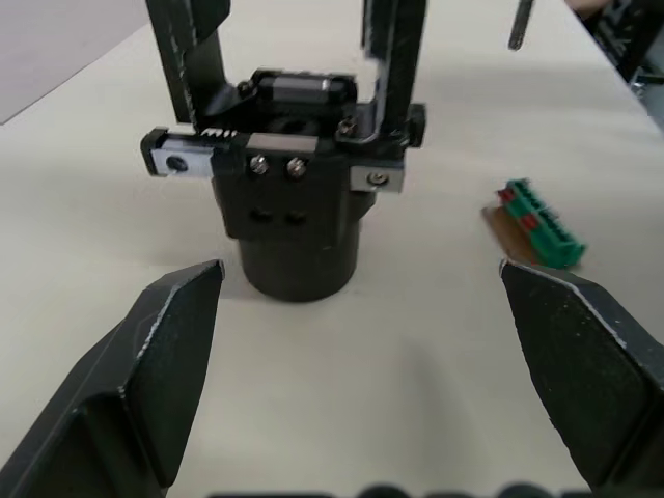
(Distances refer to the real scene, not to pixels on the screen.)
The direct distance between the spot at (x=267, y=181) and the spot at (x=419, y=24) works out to 5.0 centimetres.
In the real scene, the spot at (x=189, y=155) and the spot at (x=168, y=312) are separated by 5.6 centimetres, point to point.
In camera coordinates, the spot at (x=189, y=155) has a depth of 11.1 centimetres.
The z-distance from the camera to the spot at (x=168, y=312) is 6.9 centimetres.
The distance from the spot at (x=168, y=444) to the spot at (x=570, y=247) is 15.3 centimetres.
